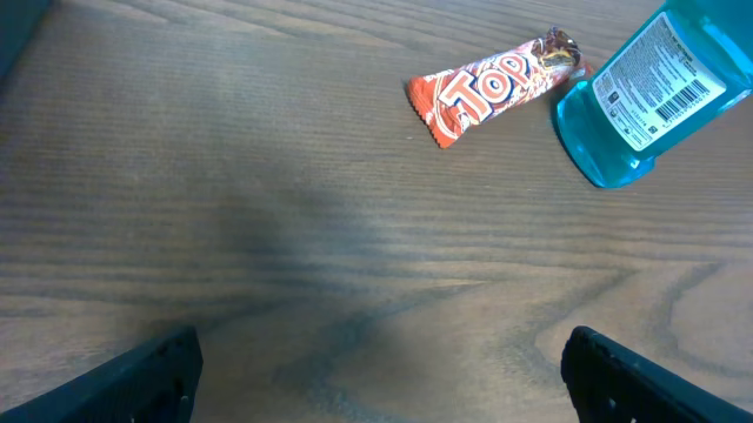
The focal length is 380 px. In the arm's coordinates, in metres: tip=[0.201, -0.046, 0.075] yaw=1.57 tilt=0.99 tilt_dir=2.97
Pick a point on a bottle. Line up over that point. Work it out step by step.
Bottle: pixel (675, 76)
Going straight down, the gripper lands at: (324, 380)
Offset right in the image ~ 0.167 m
Offset up in the image ~ 0.150 m
Image right, in the arm's axes = (cos(yaw), sin(yaw)) = (cos(1.57), sin(1.57)) = (0.001, 1.000)
Image up, in the arm's axes = (-sin(yaw), cos(yaw)) = (-1.000, 0.001)
Move = offset right * image right + offset up * image up = 0.167 * (0.001, 1.000) + 0.150 * (-1.000, 0.001) = (-0.150, 0.167) m
New position = tip + move = (0.201, -0.046) + (-0.150, 0.167) = (0.051, 0.121) m
Length of the move = sqrt((-0.150)**2 + 0.167**2) = 0.224 m
Lined up before moving (within 0.02 m)? 0.224 >= 0.02, so no
